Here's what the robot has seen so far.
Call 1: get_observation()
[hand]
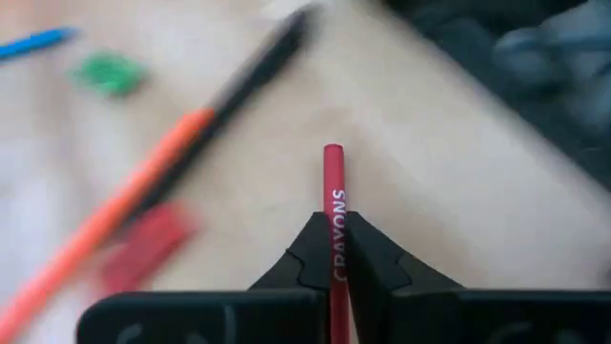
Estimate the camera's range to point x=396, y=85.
0.13 meters.
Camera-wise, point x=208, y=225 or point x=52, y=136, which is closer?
Point x=208, y=225.
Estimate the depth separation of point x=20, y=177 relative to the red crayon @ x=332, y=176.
0.06 meters.
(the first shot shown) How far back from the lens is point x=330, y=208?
0.11 meters.
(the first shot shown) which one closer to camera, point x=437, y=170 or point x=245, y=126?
Point x=437, y=170.
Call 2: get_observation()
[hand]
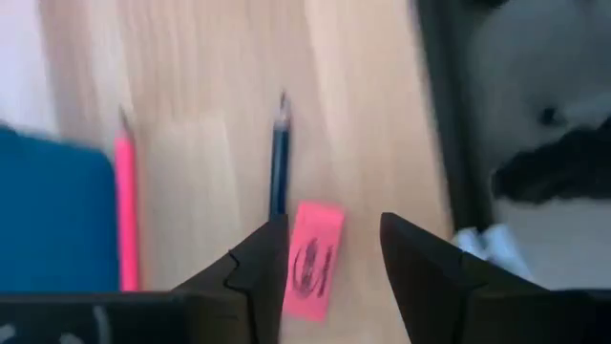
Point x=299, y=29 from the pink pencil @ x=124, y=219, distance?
0.13 meters.
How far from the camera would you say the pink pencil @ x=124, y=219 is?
0.15 meters.
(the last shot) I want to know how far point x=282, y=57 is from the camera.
0.14 meters.
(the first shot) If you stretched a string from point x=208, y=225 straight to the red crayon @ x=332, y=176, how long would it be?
0.06 meters.
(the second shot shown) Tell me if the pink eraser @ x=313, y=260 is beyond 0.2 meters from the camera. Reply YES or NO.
NO.
